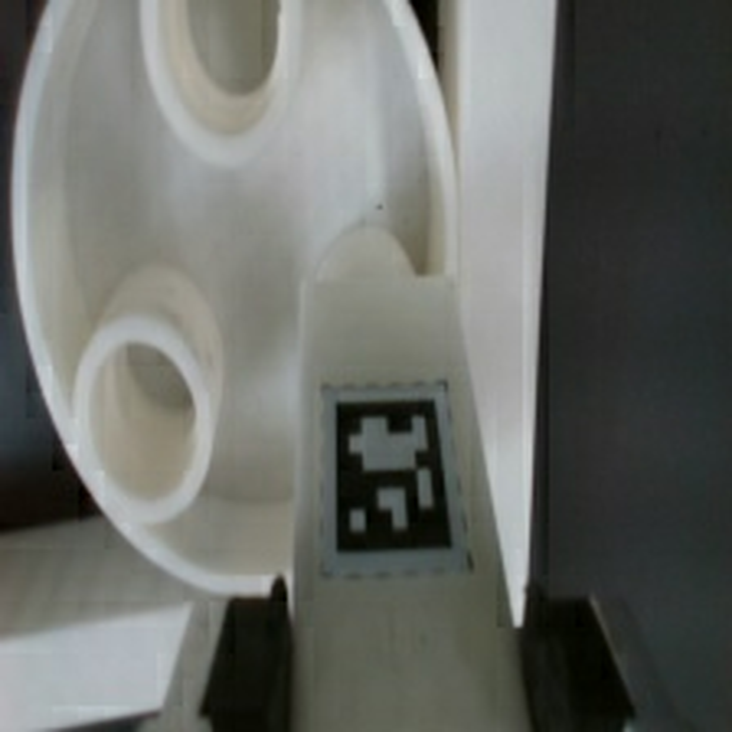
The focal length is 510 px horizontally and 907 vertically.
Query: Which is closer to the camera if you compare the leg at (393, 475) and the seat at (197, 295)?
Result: The leg.
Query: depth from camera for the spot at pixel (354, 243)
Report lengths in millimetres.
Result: 145 mm.
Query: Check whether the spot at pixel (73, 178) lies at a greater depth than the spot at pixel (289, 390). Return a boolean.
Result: False
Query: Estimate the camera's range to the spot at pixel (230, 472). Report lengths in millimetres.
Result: 159 mm.
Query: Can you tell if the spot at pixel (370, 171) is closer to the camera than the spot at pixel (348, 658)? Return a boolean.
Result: False
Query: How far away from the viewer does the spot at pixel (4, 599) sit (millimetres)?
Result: 151 mm.
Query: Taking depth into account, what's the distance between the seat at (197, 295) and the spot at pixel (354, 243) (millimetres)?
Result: 45 mm.
